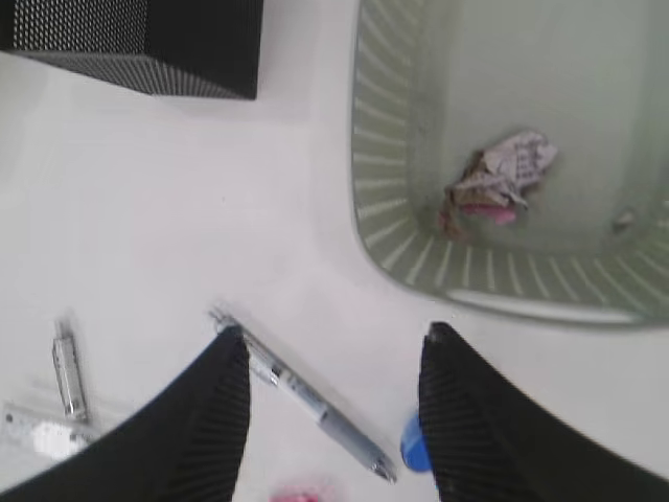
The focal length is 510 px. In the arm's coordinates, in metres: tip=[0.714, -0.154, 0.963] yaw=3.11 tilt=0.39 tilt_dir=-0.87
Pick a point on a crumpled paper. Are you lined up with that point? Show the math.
Crumpled paper: at (501, 178)
Spot straight below the gripper: (382, 270)
Gap right in the image ~ 0.048 m
Gap up in the image ~ 0.034 m
Image right, in the arm's axes = (cos(yaw), sin(yaw)) = (cos(3.11), sin(3.11)) = (-1.000, 0.032)
Image up, in the arm's axes = (-sin(yaw), cos(yaw)) = (-0.032, -1.000)
Move = gap right * image right + gap up * image up = 0.048 * (-1.000, 0.032) + 0.034 * (-0.032, -1.000) = (-0.049, -0.032) m
New position = tip + move = (0.714, -0.154) + (-0.049, -0.032) = (0.665, -0.186) m
Distance to move = sqrt((-0.049)**2 + (-0.032)**2) = 0.059 m
Lined up (within 0.02 m)? 0.059 >= 0.02, so no
